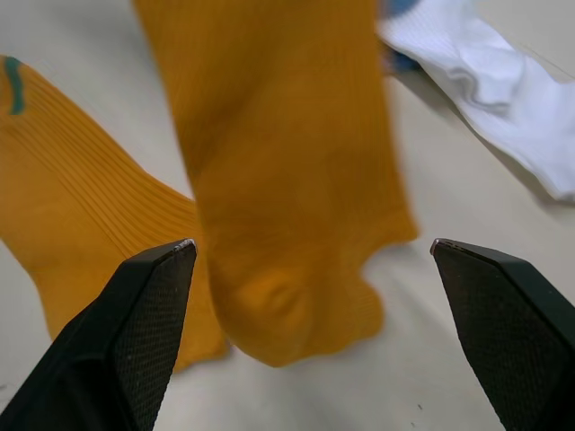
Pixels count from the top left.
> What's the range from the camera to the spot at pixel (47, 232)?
7.0 in
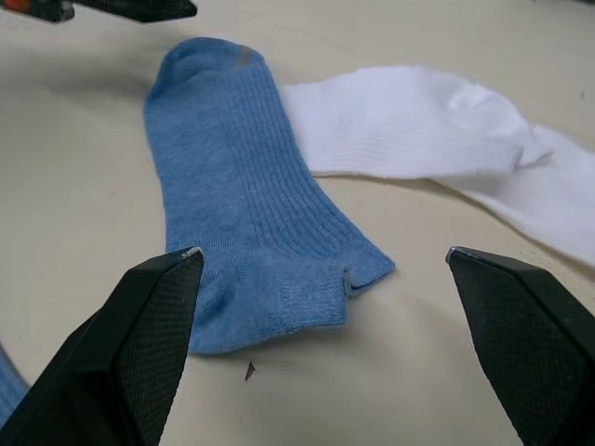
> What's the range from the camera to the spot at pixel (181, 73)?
9.5 in
